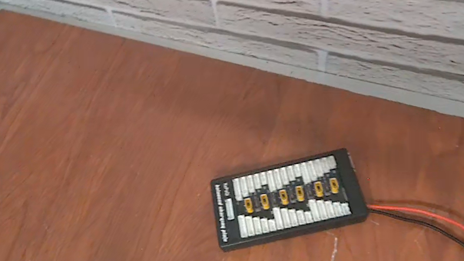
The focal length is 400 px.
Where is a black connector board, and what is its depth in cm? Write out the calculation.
Position in the image: (298, 197)
Edge pixels: (215, 216), (358, 183)
Apparent size = √((358 − 215)² + (216 − 183)²) = 147 px
True size ≈ 14.1 cm
Distance from the camera = focal length × true size ÷ apparent size = 400 × 14.1 ÷ 147 = 38.4 cm
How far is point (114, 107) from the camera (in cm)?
50.5
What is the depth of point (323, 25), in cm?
41.3
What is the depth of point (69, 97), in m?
0.53
